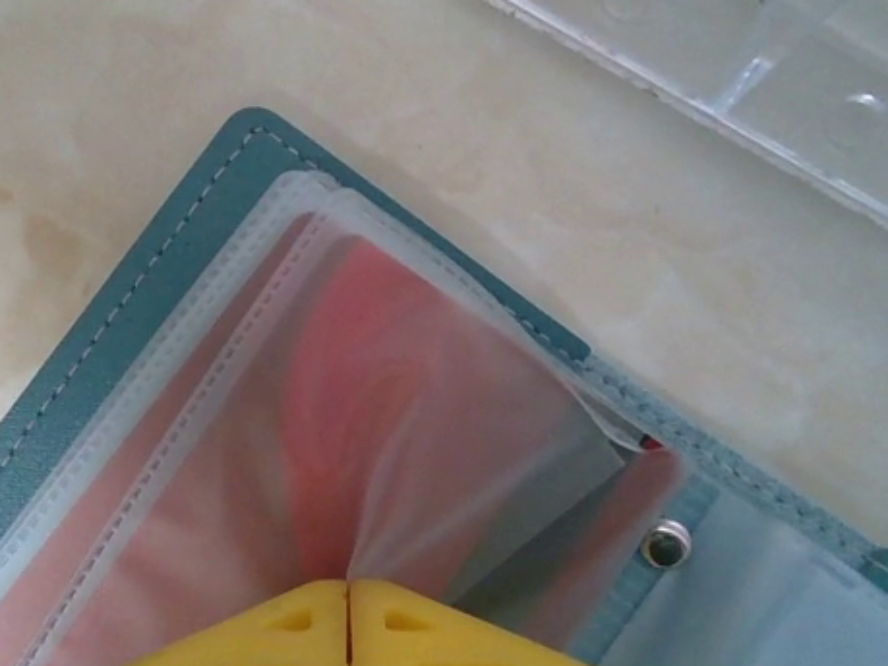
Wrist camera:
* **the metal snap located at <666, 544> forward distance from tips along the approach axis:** 0.4 inches.
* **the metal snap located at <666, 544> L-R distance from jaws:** Right 1.7 inches.
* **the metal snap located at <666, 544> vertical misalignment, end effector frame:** Up 0.1 inches.
